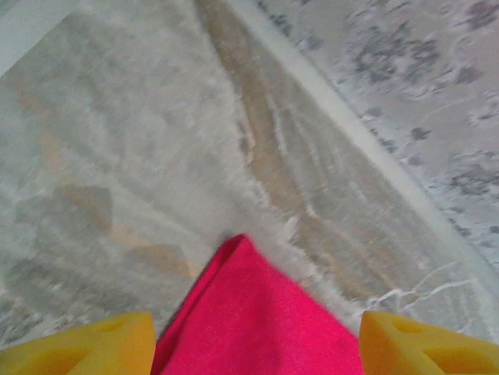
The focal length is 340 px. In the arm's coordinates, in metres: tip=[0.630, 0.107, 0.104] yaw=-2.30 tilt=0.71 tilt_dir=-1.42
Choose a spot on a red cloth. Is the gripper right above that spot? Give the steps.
Red cloth: at (249, 342)
Going straight down, the gripper lands at: (180, 289)
Offset right in the image ≈ 0.037 m
Offset up in the image ≈ -0.030 m
Image right, in the arm's axes = (cos(yaw), sin(yaw)) = (cos(-2.30), sin(-2.30)) = (-0.666, -0.746)
Image up, in the arm's axes = (-sin(yaw), cos(yaw)) = (0.746, -0.666)
Move = offset right × image right + offset up × image up = 0.037 × (-0.666, -0.746) + (-0.030) × (0.746, -0.666) = (-0.047, -0.008) m
New position = tip + move = (0.630, 0.107) + (-0.047, -0.008) = (0.583, 0.099) m
Length of the move = √((-0.047)² + (-0.008)²) = 0.048 m
Lined up (within 0.02 m)? 0.048 ≥ 0.02, so no
